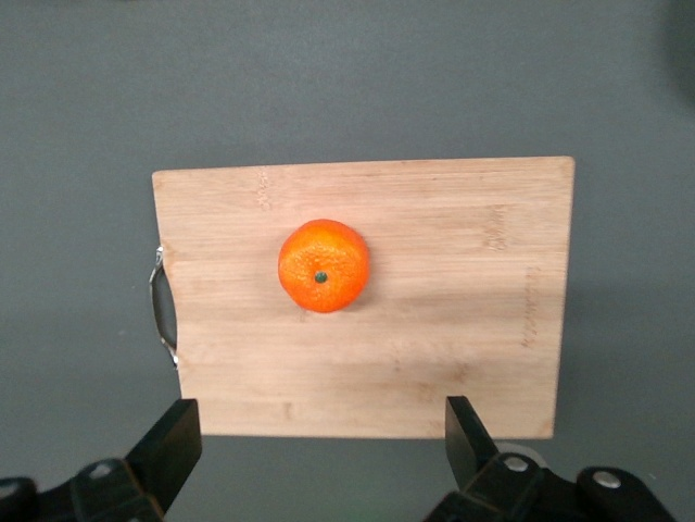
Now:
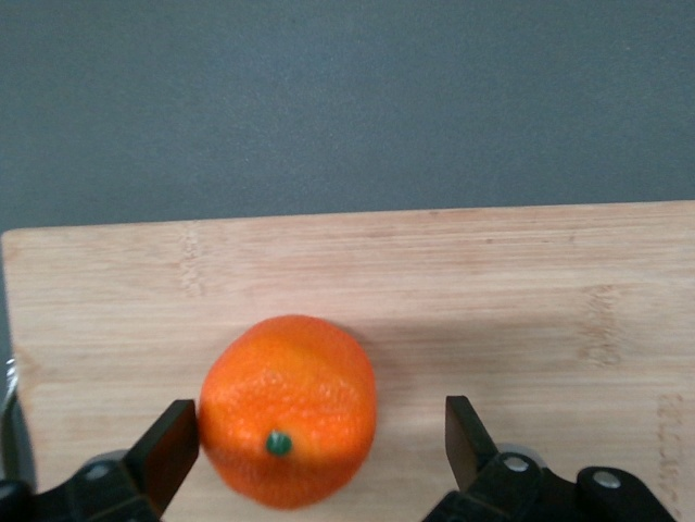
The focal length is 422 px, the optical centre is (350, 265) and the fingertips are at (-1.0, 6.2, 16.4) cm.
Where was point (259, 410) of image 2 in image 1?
[311, 260]
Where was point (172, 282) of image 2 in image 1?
[252, 202]
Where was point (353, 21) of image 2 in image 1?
[358, 42]
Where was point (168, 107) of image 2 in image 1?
[246, 95]
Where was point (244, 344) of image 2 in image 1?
[301, 231]
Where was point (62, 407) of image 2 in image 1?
[189, 275]
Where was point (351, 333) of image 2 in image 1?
[355, 231]
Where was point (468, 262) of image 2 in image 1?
[422, 191]
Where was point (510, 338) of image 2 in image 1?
[445, 235]
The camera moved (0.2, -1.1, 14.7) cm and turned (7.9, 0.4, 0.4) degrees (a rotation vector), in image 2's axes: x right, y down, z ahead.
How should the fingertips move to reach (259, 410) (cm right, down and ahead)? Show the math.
Match in image 1: (311, 260)
Lens distortion: small
Corrected for the turn = (311, 260) rotated by (-7.9, -0.4, -0.4) degrees = (308, 319)
Shift in y = 319 - 410 = -91 px
Pixels from centre = 319 - 265 = 54 px
Depth = (focal length · move down - pixels from centre · move ahead) / shift = (422 · (-1.1) - 54 · 14.7) / (-91) = (-464.2 - 793.8) / (-91) = -1258 / (-91) = 13.8 cm
Right of the camera = (x - centre x) · depth / focal length = (259 - 350) · 13.8 / 422 = -3.0 cm
Down from the camera = (y - centre y) · depth / focal length = (410 - 265) · 13.8 / 422 = 4.7 cm
From the fingertips = (right, down, depth) - fingertips = (-3.0, 4.7, 13.8) - (-1.0, 6.2, 16.4) = (-2.0, -1.5, -2.6) cm
Is that point where the fingertips would close? maybe
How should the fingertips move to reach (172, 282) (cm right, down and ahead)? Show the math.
Match in image 1: (252, 202)
Lens distortion: small
Corrected for the turn = (252, 202) rotated by (-7.9, -0.4, -0.4) degrees = (250, 261)
Shift in x = 250 - 172 = 78 px
Pixels from centre = 250 - 350 = -100 px
Depth = (focal length · move right - pixels from centre · move ahead) / shift = (422 · 0.2 - (-100) · 14.7) / 78 = (84.4 - (-1470)) / 78 = 1554.4 / 78 = 19.9 cm
Right of the camera = (x - centre x) · depth / focal length = (172 - 350) · 19.9 / 422 = -8.4 cm
Down from the camera = (y - centre y) · depth / focal length = (282 - 265) · 19.9 / 422 = 0.8 cm
From the fingertips = (right, down, depth) - fingertips = (-8.4, 0.8, 19.9) - (-1.0, 6.2, 16.4) = (-7.4, -5.4, 3.5) cm
Is that point where the fingertips would close? no
